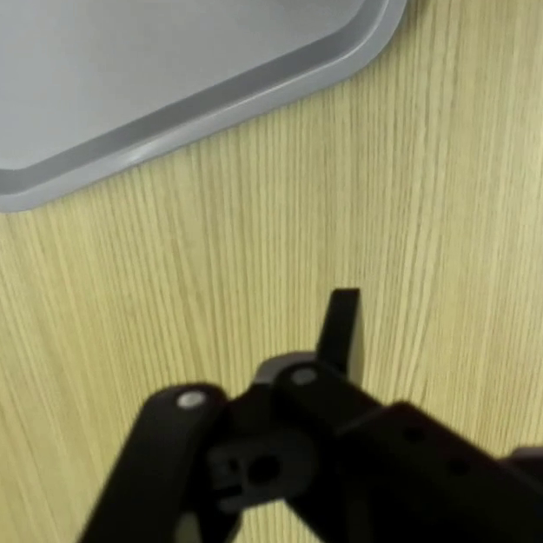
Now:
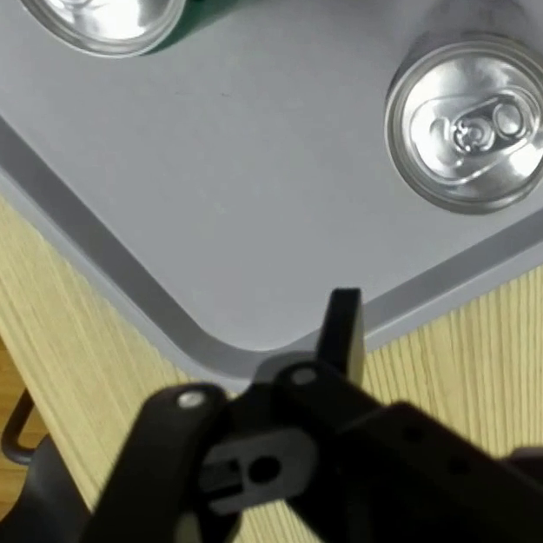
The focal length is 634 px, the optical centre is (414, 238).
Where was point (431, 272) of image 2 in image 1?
[169, 109]
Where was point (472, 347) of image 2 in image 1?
[214, 200]
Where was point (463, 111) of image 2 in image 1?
out of view
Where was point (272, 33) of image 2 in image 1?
out of view
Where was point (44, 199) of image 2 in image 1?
out of view
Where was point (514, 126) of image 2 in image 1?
out of view
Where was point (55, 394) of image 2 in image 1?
out of view
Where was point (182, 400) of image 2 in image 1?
on the gripper
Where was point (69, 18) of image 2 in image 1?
out of view
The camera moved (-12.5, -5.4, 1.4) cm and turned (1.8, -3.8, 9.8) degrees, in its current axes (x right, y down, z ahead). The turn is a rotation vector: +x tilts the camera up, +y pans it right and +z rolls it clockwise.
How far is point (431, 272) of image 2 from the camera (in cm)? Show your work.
In image 1: (169, 109)
Lens distortion: small
Corrected for the turn = (169, 109) rotated by (-1.8, 3.8, -9.8) degrees = (201, 171)
Shift in x = 201 − 431 = -230 px
Pixels from centre = 201 − 414 = -213 px
Depth = (focal length × move right − pixels from centre × move ahead) / shift = (634 × (-12.5) − (-213) × 1.4) / (-230) = (-7925 − (-298.2)) / (-230) = -7626.8 / (-230) = 33.2 cm
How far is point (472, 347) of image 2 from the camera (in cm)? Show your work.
In image 1: (214, 200)
Lens distortion: small
Corrected for the turn = (214, 200) rotated by (-1.8, 3.8, -9.8) degrees = (257, 251)
Shift in x = 257 − 472 = -215 px
Pixels from centre = 257 − 414 = -157 px
Depth = (focal length × move right − pixels from centre × move ahead) / shift = (634 × (-12.5) − (-157) × 1.4) / (-215) = (-7925 − (-219.8)) / (-215) = -7705.2 / (-215) = 35.8 cm
